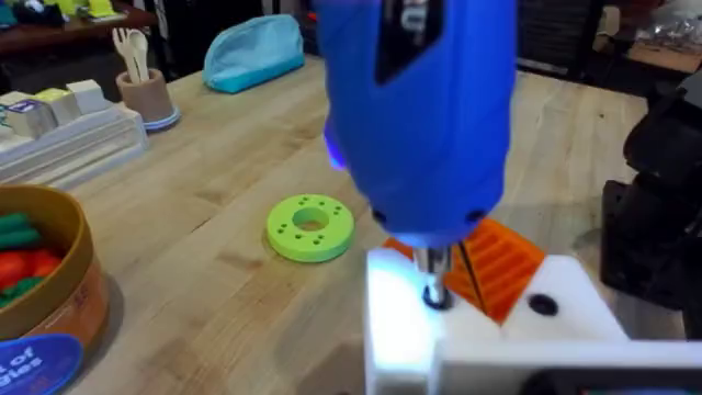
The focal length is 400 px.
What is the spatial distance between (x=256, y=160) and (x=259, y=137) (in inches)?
2.39

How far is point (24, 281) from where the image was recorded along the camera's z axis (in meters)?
0.264

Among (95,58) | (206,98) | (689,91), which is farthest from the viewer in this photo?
(95,58)

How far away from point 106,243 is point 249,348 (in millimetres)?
192

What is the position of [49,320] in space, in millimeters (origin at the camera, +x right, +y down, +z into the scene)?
(-177, 71, 237)

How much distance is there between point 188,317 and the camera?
329mm

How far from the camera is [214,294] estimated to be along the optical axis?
349 mm

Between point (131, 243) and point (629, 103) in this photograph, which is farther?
point (629, 103)

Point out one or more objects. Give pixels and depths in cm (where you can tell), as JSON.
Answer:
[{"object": "white holder", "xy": [482, 328]}, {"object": "bucket", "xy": [45, 286], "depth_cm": 22.7}]

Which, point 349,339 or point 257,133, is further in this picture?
point 257,133

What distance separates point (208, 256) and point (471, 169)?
0.338 m

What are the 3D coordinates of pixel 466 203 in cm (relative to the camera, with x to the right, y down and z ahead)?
(2.9, 0.0, 9.9)

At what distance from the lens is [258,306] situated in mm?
341

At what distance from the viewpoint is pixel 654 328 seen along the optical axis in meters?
0.349

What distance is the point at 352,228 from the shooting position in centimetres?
40.3

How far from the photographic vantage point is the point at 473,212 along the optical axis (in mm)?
101

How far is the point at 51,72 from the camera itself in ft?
8.643

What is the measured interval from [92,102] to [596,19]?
1.590m
